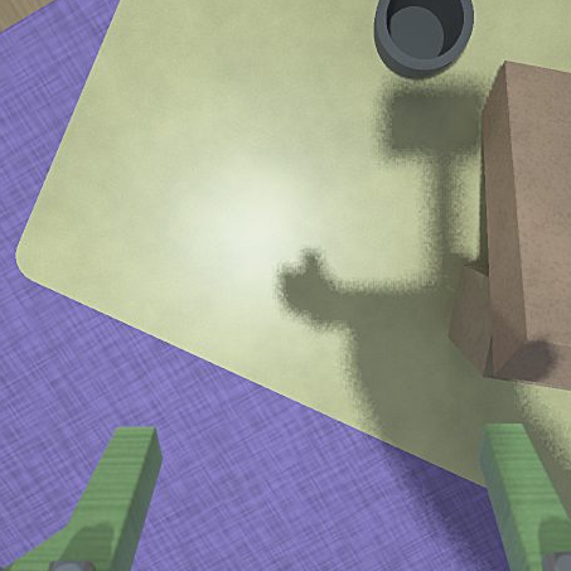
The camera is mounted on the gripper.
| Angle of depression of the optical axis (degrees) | 80 |
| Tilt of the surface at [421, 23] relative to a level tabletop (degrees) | 0 |
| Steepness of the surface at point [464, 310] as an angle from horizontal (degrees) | 90 |
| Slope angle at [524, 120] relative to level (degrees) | 41 |
